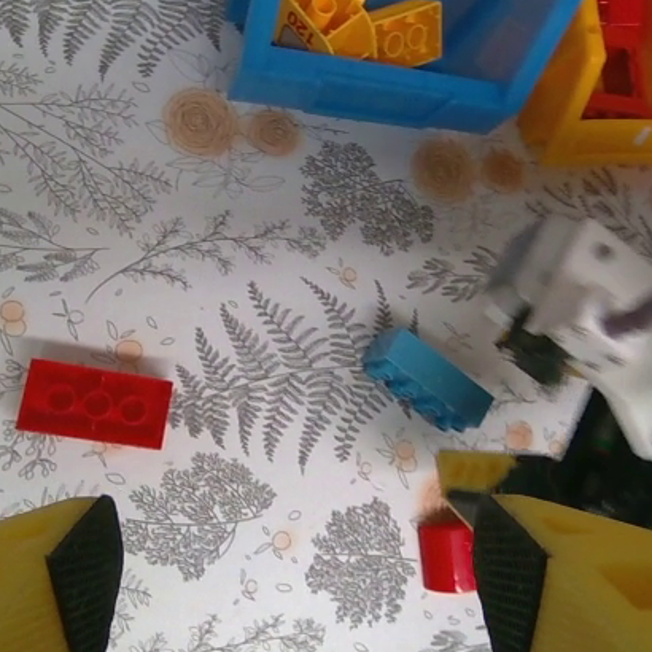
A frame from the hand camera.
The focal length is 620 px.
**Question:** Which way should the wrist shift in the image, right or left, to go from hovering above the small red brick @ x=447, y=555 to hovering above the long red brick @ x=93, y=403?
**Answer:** left

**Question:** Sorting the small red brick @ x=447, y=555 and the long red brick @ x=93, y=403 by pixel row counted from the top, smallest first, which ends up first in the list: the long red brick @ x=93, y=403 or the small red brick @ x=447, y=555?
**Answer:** the long red brick

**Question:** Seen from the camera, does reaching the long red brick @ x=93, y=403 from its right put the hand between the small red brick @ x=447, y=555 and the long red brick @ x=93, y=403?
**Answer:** yes

